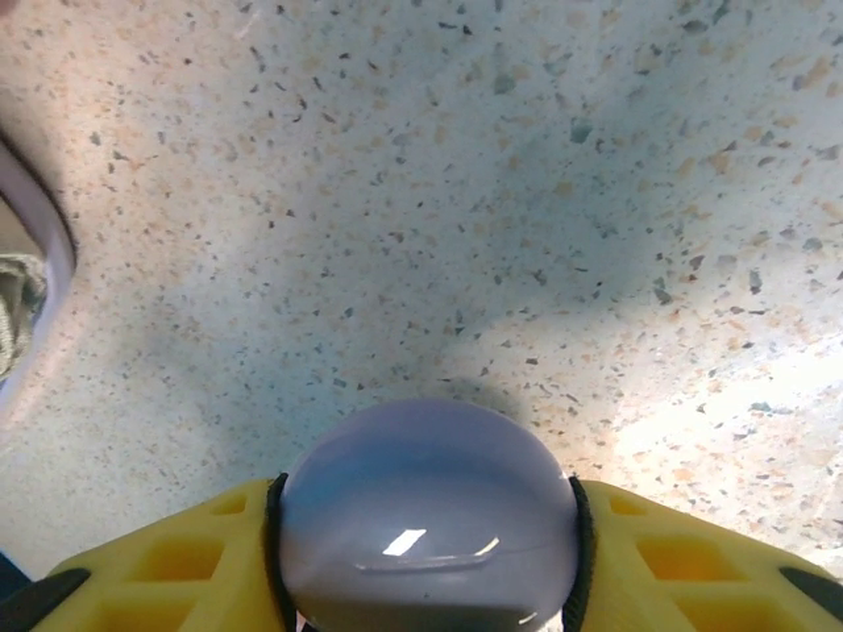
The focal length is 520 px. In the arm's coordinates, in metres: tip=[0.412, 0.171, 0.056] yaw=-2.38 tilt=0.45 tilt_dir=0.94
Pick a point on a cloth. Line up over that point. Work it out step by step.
Cloth: at (21, 257)
Spot straight below the gripper: (512, 367)
Offset right in the picture: about -0.148 m
Offset up in the picture: about 0.016 m
Picture right, in the arm's axes = (cos(yaw), sin(yaw)) = (cos(-2.38), sin(-2.38)) = (-0.724, -0.690)
Picture up, in the arm's axes = (-sin(yaw), cos(yaw)) = (0.690, -0.724)
Move = offset right * picture right + offset up * picture up = -0.148 * (-0.724, -0.690) + 0.016 * (0.690, -0.724) = (0.118, 0.091) m
New position = tip + move = (0.412, 0.171) + (0.118, 0.091) = (0.530, 0.262) m
Distance to move = sqrt(0.118^2 + 0.091^2) = 0.149 m
Lined up already (within 0.02 m)? 0.149 >= 0.02, so no
